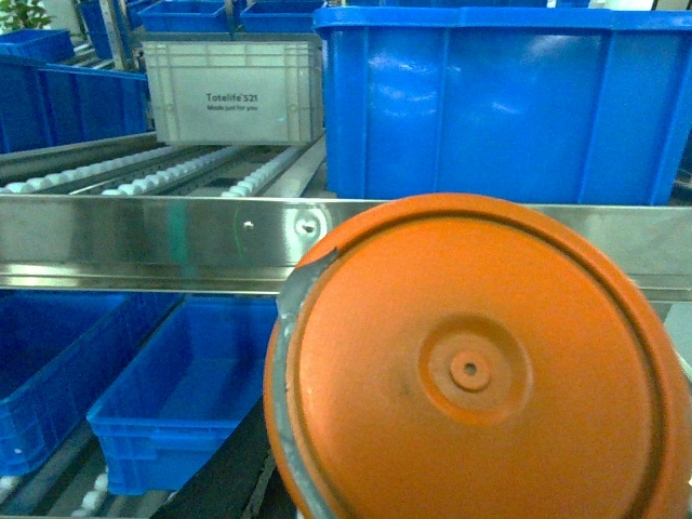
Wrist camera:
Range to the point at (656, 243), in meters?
roughly 0.402 m
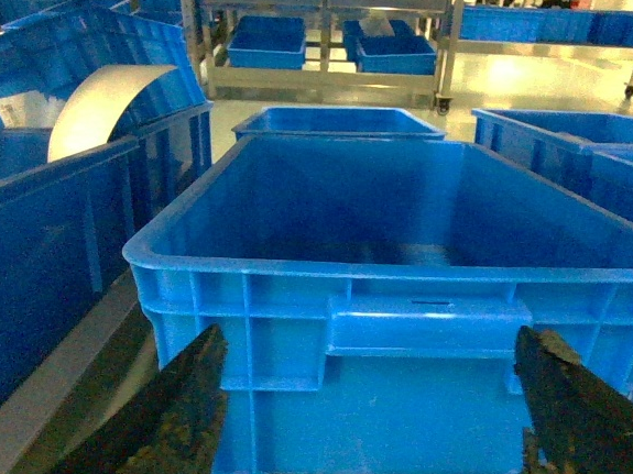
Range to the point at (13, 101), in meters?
roughly 0.619 m
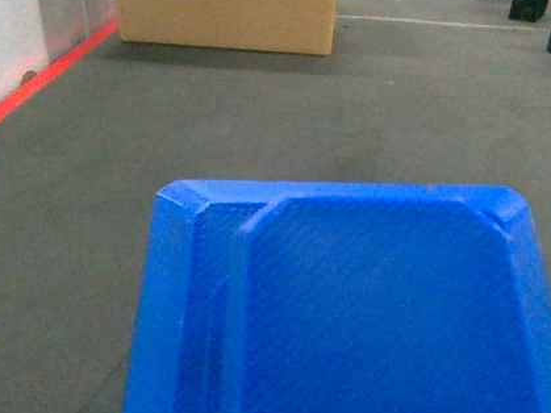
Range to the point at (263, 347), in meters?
roughly 0.065 m
